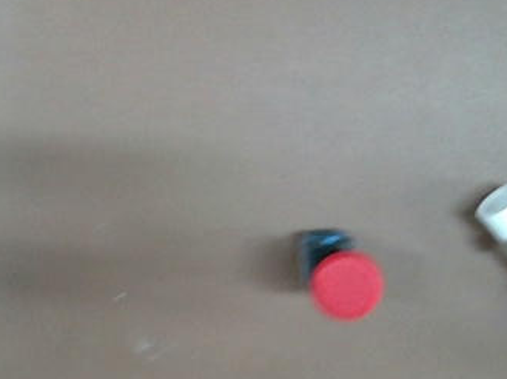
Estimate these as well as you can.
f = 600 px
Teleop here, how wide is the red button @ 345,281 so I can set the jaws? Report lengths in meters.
Somewhere near 0.040 meters.

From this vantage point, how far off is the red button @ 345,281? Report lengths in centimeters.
Approximately 33.4 centimeters.

